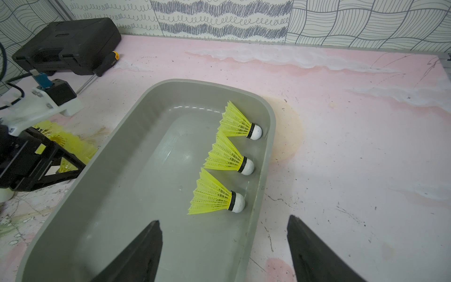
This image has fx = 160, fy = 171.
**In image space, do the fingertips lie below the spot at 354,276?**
No

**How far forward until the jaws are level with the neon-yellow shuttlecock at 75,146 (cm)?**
23.0

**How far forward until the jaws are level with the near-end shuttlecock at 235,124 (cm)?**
19.1

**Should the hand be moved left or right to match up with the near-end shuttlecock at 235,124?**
right

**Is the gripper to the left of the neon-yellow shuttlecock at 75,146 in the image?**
No

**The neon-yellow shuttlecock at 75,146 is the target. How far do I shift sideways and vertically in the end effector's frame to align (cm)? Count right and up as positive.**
[-32.0, -7.8]

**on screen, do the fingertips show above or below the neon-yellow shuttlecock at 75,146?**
Below

